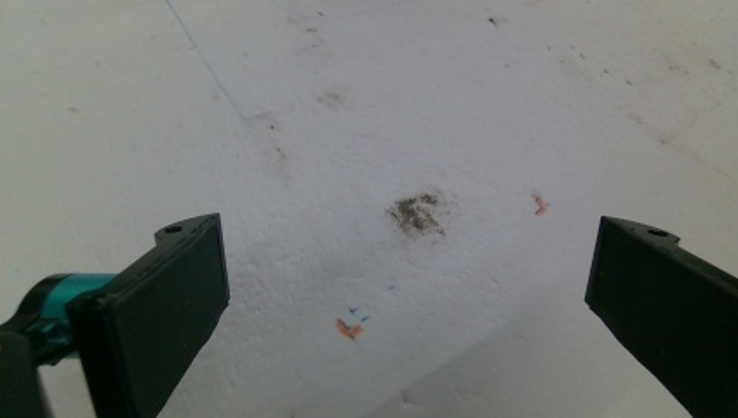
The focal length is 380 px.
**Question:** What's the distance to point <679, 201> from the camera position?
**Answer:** About 0.177 m.

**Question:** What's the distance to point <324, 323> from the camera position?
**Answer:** About 0.130 m.

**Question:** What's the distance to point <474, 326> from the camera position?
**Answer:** About 0.135 m.

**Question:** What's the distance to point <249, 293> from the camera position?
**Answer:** About 0.132 m.

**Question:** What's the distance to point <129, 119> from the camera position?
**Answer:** About 0.165 m.

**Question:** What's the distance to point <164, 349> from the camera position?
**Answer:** About 0.067 m.

